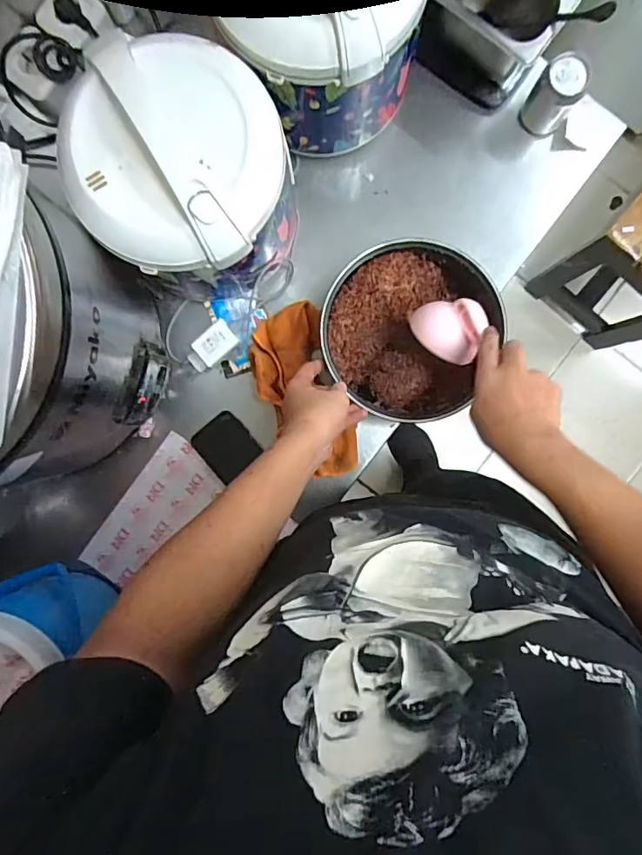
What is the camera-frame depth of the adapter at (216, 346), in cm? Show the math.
Edges: (192, 366), (230, 328)
True size across the view ≈ 7.9 cm
Size in the image = sqrt((230 - 192)^2 + (366 - 328)^2) = 54 px
Focal length ≈ 500 px
Depth = focal length * true size / size in the image = 500 * 7.9 / 54 = 73.1 cm
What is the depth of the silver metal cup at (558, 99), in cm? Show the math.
Edges: (579, 56), (531, 135)
True size across the view ≈ 13.1 cm
Size in the image = sqrt((579 - 531)^2 + (135 - 56)^2) = 92 px
Depth = focal length * true size / size in the image = 500 * 13.1 / 92 = 71.2 cm
